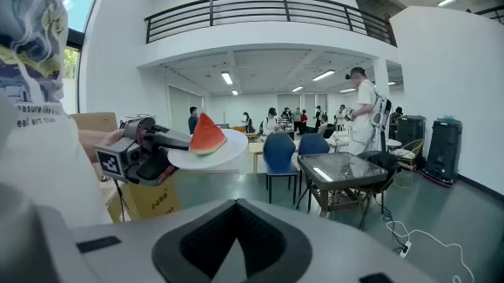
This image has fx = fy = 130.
Quick check: width of the watermelon? Tell me briefly. Answer: Maybe 6.5 centimeters.
How far is the watermelon near (208,137) away from the plate near (186,160)? Tell me briefly. Answer: Estimated: 5.6 centimeters.
